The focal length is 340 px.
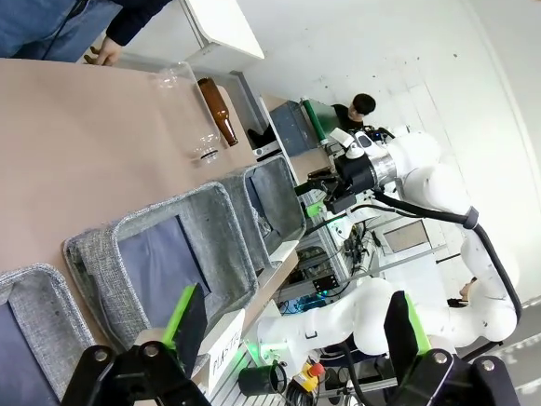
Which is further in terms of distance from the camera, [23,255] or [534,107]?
[534,107]

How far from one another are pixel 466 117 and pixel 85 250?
3421mm

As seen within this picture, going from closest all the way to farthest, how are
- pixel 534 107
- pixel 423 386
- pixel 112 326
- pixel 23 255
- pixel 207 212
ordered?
pixel 423 386 → pixel 23 255 → pixel 112 326 → pixel 207 212 → pixel 534 107

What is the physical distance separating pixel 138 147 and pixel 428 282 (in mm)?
2056

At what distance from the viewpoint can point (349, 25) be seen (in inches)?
118.26

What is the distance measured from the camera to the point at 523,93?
2.534 m

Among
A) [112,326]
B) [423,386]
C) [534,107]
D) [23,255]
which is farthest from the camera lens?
[534,107]

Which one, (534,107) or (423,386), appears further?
(534,107)

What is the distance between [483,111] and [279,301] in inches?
103.99

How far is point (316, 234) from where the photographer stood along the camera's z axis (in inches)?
79.81

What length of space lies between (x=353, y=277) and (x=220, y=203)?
166.2 centimetres

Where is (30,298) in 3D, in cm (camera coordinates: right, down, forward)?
(-25.9, 10.0, 28.9)

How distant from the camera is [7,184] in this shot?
0.342m

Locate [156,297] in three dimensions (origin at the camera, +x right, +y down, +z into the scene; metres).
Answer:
(-0.180, 0.148, 0.500)

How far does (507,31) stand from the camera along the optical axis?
7.891 feet

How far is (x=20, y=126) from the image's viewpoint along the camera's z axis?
0.380m

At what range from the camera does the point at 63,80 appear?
0.473 m

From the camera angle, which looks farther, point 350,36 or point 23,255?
point 350,36

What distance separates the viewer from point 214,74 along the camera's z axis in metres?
3.043

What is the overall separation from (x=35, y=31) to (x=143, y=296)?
49.9cm

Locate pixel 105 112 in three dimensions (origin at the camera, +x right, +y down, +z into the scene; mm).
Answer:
(-297, -165, 546)

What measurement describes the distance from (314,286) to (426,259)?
32.48 inches

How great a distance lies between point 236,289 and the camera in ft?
2.020
